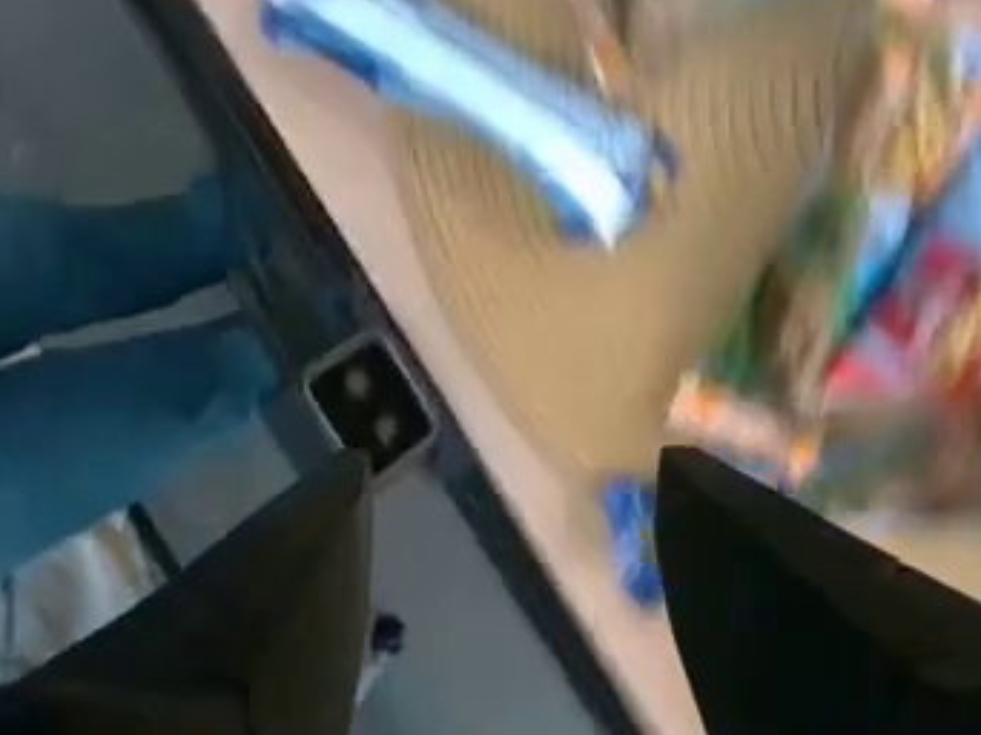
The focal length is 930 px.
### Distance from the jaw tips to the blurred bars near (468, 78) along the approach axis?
The blurred bars near (468, 78) lies ahead of the gripper tips, along the gripper axis, by 0.169 m.

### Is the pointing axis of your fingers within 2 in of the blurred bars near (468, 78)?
yes

